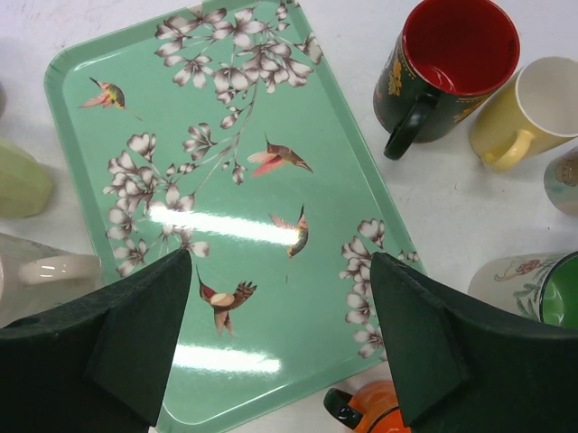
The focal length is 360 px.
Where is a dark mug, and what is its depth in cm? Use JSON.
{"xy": [447, 68], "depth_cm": 39.0}
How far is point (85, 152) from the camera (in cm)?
39.5
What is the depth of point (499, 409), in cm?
6.4
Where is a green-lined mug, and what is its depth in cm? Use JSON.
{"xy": [554, 292], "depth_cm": 36.8}
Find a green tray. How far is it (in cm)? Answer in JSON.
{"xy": [324, 298], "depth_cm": 37.0}
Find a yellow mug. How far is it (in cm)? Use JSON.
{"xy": [533, 113], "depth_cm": 33.7}
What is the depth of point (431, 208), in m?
0.393
